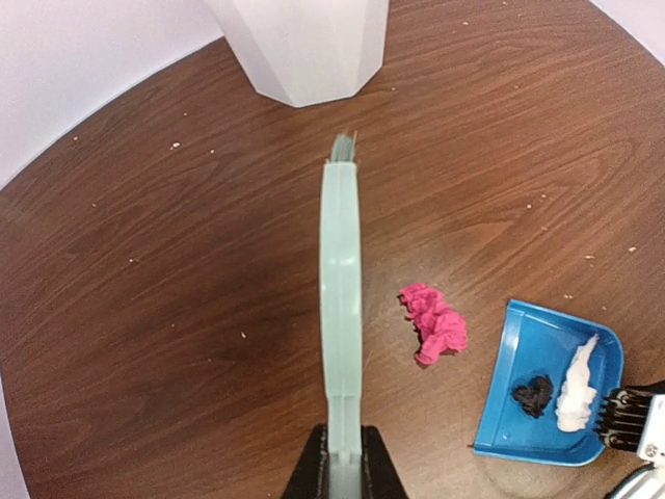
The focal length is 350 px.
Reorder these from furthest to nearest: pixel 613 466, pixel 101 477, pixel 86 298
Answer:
pixel 86 298 > pixel 101 477 > pixel 613 466

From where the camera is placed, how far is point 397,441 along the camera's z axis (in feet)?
0.793

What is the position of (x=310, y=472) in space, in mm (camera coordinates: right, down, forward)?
(-7, 47, 68)

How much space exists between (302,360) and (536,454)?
0.207 meters

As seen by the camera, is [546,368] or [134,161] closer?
[546,368]

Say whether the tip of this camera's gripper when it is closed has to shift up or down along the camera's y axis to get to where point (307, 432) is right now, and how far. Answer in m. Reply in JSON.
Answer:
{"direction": "down", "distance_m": 0.082}

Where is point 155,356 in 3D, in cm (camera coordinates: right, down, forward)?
(-17.1, 8.8, 28.2)

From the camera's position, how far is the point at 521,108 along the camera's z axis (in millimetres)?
330

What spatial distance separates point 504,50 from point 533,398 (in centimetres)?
40.7

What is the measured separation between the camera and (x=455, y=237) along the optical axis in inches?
11.41

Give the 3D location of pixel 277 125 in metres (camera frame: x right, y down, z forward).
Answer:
(-0.068, -0.144, 0.350)

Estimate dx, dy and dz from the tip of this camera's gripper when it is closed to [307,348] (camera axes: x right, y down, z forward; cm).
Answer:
(-2.9, 1.8, 18.0)

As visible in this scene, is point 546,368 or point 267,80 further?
point 267,80

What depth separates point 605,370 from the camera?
23.2 centimetres

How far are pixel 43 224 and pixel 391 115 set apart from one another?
1.536ft

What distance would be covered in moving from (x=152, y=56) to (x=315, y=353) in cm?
47.6

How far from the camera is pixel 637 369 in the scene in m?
0.230

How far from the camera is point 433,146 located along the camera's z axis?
32.2 cm

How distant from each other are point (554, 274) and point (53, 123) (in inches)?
27.34

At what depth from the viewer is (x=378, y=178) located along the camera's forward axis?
1.036 ft

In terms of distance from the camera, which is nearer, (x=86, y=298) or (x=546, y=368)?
(x=546, y=368)

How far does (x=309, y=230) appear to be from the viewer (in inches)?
12.03

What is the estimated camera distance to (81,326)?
0.300m

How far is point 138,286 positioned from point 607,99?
1.940ft

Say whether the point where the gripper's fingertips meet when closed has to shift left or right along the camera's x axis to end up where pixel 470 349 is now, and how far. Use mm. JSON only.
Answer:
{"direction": "right", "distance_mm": 101}

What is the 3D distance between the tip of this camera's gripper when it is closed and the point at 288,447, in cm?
18.6

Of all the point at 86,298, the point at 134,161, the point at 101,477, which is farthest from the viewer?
the point at 134,161
